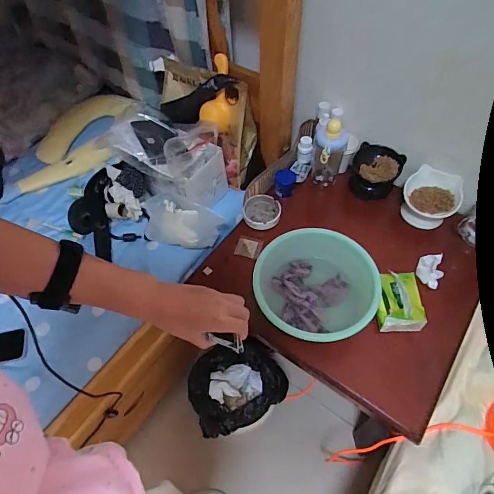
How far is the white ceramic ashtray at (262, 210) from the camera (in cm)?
96.9
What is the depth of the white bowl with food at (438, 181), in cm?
93.6
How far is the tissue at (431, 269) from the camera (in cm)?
86.3
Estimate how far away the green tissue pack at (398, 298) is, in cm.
79.8
